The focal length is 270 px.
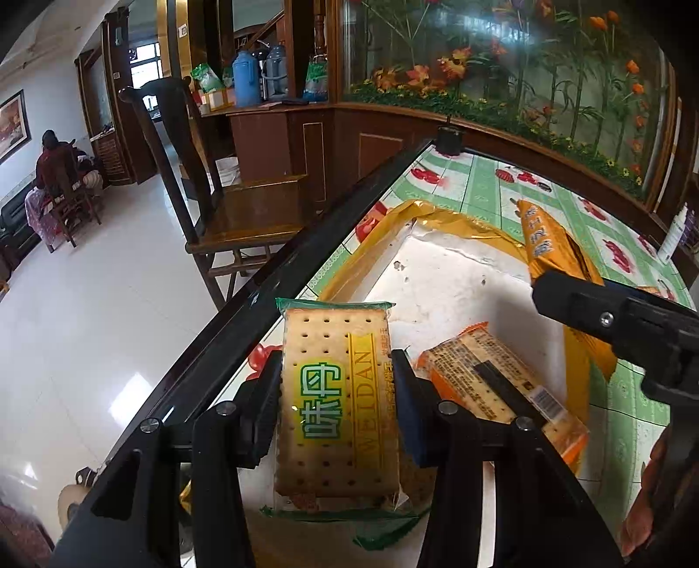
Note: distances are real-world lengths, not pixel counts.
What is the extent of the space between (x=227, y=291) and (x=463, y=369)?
108.8cm

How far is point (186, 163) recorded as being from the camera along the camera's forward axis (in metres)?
0.69

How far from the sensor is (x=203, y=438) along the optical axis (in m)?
0.06

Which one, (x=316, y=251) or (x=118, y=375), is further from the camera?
(x=118, y=375)

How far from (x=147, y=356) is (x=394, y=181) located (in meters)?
1.25

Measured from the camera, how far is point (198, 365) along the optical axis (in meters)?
0.17

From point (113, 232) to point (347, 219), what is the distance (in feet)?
8.46

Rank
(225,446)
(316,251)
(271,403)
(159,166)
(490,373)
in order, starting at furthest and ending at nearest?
(159,166) > (316,251) > (490,373) > (271,403) > (225,446)

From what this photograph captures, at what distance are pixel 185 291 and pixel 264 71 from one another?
132.2 cm

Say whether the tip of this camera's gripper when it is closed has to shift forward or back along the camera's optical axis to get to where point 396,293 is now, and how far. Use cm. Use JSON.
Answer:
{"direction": "forward", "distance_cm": 8.7}

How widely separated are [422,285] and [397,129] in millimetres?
1180

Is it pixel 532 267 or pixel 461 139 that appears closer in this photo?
pixel 532 267

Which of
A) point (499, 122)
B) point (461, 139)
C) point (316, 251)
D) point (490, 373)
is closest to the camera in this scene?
point (490, 373)

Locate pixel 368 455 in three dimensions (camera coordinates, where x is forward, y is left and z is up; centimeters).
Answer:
(8.5, -1.2, -6.2)

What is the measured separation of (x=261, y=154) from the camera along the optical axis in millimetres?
1346

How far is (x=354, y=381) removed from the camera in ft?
0.34

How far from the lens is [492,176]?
430 mm

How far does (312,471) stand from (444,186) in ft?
1.35

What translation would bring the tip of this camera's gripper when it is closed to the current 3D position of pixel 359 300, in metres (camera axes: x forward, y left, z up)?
(0.074, -0.018, 0.024)

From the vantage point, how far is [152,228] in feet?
5.78

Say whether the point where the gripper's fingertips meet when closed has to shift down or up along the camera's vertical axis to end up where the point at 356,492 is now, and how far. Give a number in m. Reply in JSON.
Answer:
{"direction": "down", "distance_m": 0.039}

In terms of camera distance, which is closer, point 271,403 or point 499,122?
point 271,403

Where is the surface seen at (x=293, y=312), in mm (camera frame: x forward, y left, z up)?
(123, 20, -12)

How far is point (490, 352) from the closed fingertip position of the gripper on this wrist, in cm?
10.2

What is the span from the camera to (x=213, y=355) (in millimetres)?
171

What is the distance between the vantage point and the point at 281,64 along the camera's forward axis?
1.07m

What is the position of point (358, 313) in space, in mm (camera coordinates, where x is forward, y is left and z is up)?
(123, -10, -12)
